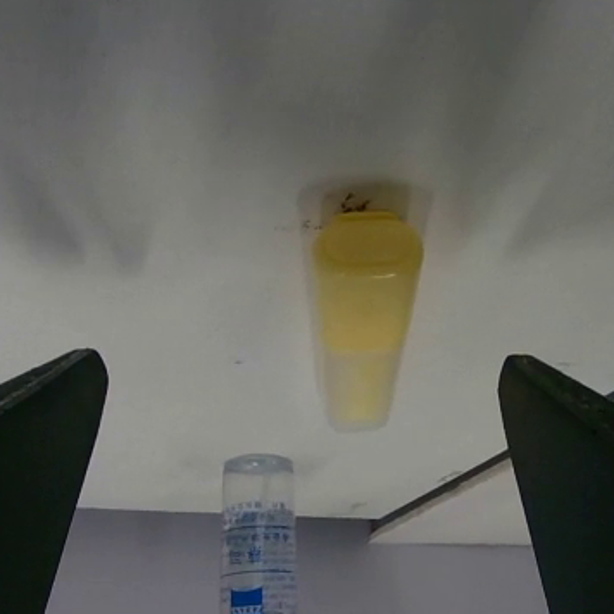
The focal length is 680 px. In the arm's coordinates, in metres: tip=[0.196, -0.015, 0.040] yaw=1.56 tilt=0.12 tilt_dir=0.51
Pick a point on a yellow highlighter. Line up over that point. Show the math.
Yellow highlighter: pixel (366, 252)
Going straight down, the gripper lands at: (299, 264)
Gap right in the image ≈ 0.015 m
Gap up in the image ≈ 0.020 m
Image right, in the arm's axes = (cos(yaw), sin(yaw)) = (cos(1.56), sin(1.56)) = (0.011, 1.000)
Image up, in the arm's axes = (-sin(yaw), cos(yaw)) = (-1.000, 0.011)
Move = gap right * image right + gap up * image up = 0.015 * (0.011, 1.000) + 0.020 * (-1.000, 0.011) = (-0.020, 0.015) m
Target = tip + move = (0.196, -0.015) + (-0.020, 0.015) = (0.176, 0.000) m
Length of the move = sqrt((-0.020)^2 + 0.015^2) = 0.025 m
Lined up before the move (within 0.02 m)? 0.025 >= 0.02, so no
